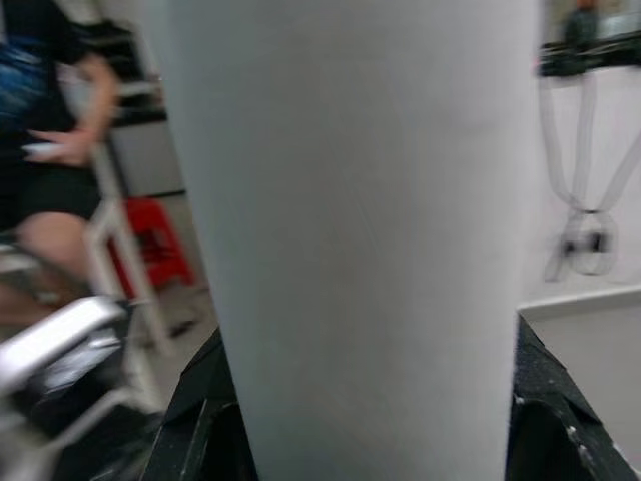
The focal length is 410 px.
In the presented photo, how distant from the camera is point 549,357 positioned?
6.9cm

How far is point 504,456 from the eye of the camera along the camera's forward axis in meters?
0.063

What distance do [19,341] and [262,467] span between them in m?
0.137

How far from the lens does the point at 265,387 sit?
0.186ft

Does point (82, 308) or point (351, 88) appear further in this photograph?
point (82, 308)

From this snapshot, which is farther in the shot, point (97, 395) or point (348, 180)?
point (97, 395)

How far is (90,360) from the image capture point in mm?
163

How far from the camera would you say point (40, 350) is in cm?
15.1

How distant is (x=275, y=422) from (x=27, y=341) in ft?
0.463

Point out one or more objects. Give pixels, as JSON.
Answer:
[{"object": "person", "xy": [60, 170]}, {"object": "leg", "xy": [351, 229]}]

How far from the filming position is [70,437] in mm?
162

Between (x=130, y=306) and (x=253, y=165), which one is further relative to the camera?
(x=130, y=306)

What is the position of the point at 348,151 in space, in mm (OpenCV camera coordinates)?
(3, -9, 44)

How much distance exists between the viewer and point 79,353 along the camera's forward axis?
16.2 centimetres

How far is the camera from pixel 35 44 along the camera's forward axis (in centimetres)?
95.9

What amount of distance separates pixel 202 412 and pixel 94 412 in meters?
0.133

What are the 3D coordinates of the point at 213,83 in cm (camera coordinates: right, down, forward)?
(-1.2, -1.6, 4.4)
